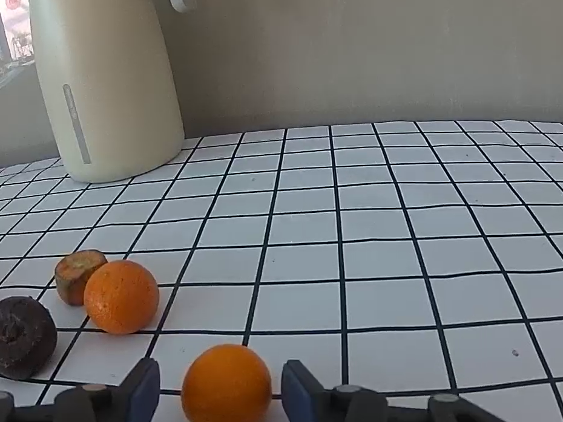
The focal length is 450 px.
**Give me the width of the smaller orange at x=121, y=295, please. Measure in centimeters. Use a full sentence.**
The smaller orange at x=121, y=295 measures 3.9 centimeters across.

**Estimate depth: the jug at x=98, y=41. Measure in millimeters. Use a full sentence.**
The camera sees the jug at x=98, y=41 at a depth of 360 millimeters.

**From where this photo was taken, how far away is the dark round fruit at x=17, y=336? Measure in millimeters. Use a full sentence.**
The range from the camera to the dark round fruit at x=17, y=336 is 211 millimeters.

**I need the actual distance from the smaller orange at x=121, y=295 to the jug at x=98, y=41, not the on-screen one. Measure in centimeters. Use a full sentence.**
The actual distance between the smaller orange at x=121, y=295 and the jug at x=98, y=41 is close to 26.4 centimeters.

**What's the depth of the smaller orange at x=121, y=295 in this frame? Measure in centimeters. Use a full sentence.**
The z-distance from the camera to the smaller orange at x=121, y=295 is 21.8 centimeters.

